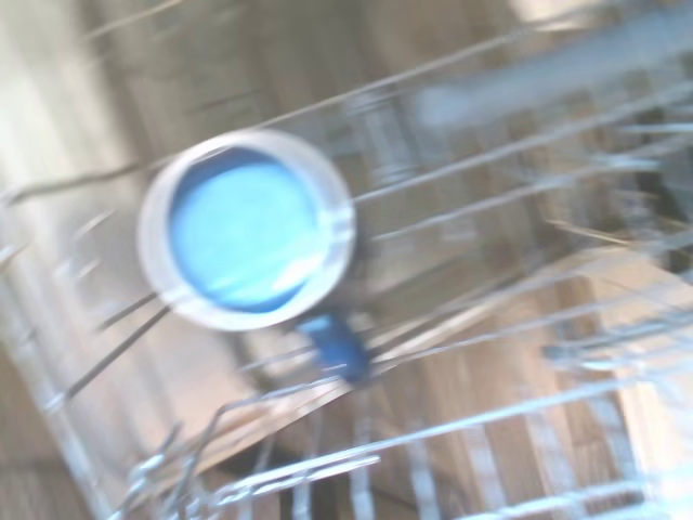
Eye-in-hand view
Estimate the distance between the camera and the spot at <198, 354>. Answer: 19.2 in
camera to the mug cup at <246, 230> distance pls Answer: 10.9 in
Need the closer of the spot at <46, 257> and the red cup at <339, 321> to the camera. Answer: red cup not found
